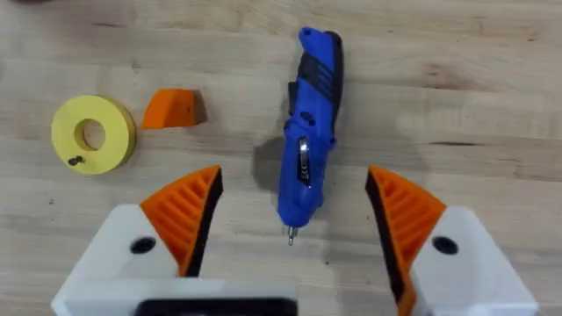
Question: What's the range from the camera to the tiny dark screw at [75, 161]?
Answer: Approximately 35.8 cm.

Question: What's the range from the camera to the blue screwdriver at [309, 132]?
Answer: Approximately 32.1 cm.

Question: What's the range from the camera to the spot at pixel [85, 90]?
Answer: Approximately 37.1 cm.

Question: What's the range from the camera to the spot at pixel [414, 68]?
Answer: Approximately 35.4 cm.

